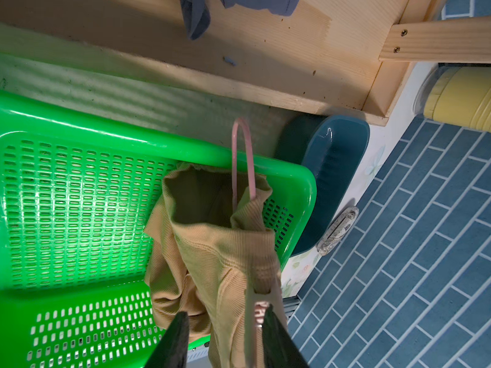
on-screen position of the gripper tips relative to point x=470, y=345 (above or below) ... Above.
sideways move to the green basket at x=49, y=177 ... Left: 165 mm.
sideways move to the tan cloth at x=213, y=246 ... Left: 8 mm.
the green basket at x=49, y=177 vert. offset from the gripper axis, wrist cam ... Up: 15 mm.
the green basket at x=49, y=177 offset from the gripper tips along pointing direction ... 121 mm.
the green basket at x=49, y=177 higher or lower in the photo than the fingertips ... Higher.
